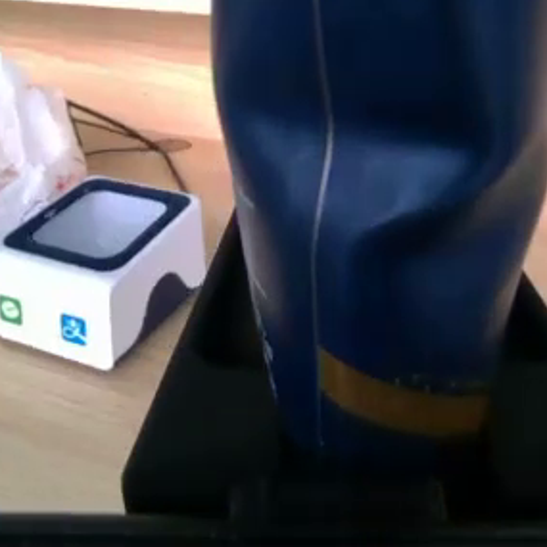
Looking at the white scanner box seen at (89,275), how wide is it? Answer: About 134 millimetres
